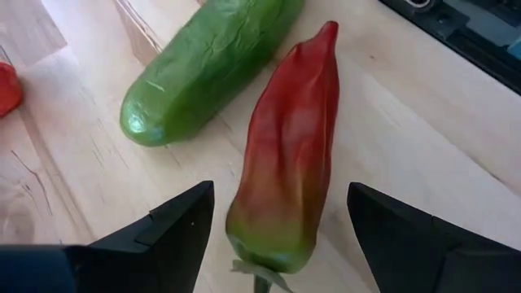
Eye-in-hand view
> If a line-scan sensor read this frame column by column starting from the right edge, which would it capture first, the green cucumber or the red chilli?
The red chilli.
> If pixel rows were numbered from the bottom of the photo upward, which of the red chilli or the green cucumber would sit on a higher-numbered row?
The green cucumber.
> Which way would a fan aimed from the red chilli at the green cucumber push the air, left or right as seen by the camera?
Left.
